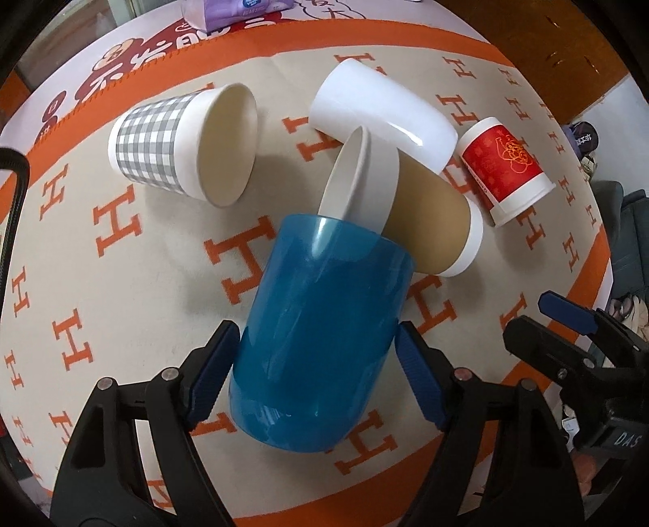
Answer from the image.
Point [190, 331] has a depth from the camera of 140 mm.
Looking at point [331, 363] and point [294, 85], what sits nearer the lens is point [331, 363].
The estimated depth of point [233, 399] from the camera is 99 mm.
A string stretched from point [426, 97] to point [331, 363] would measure 268 mm.
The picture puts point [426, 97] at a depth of 210 mm.
